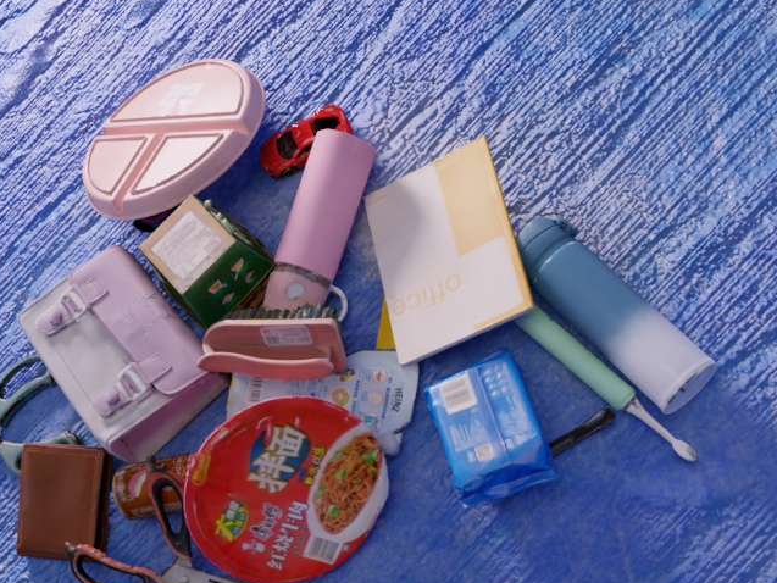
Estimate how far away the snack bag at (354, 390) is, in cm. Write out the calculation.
Edges: (232, 375), (412, 417)
True size across the line of sight ≈ 18.4 cm
Size in pixels = sqrt((412 - 232)^2 + (417 - 375)^2) = 185 px
Focal length ≈ 1120 px
Distance from the camera = focal length * true size / size in pixels = 1120 * 18.4 / 185 = 111.4 cm
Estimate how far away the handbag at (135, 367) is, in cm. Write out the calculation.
Edges: (63, 279), (178, 432)
True size across the line of sight ≈ 20.1 cm
Size in pixels = sqrt((178 - 63)^2 + (432 - 279)^2) = 191 px
Distance from the camera = focal length * true size / size in pixels = 1120 * 20.1 / 191 = 117.9 cm
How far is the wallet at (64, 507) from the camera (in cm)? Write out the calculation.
Edges: (63, 444), (63, 559)
True size across the line of sight ≈ 12.2 cm
Size in pixels = 559 - 444 = 115 px
Distance from the camera = focal length * true size / size in pixels = 1120 * 12.2 / 115 = 118.8 cm
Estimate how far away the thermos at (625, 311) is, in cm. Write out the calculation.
Edges: (519, 229), (696, 395)
True size across the line of sight ≈ 22.5 cm
Size in pixels = sqrt((696 - 519)^2 + (395 - 229)^2) = 243 px
Distance from the camera = focal length * true size / size in pixels = 1120 * 22.5 / 243 = 103.7 cm
